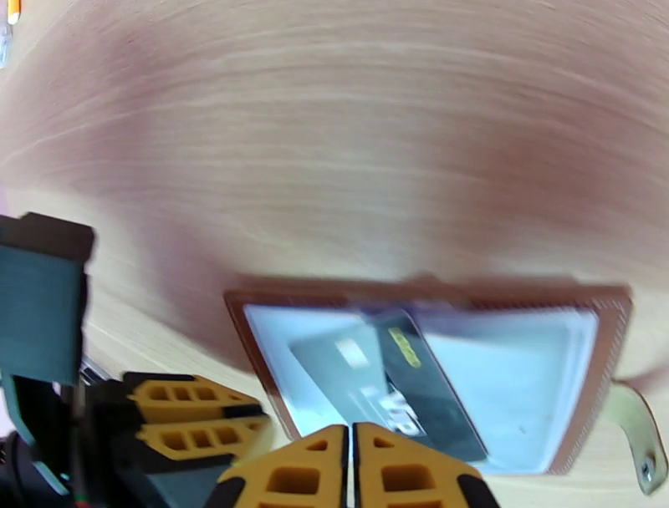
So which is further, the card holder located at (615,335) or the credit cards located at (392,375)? the credit cards
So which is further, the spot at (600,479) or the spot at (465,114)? the spot at (600,479)
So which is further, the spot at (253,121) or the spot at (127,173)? the spot at (127,173)
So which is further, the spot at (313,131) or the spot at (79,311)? the spot at (313,131)
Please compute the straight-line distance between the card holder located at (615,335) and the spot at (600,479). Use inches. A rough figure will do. roughly 4 in
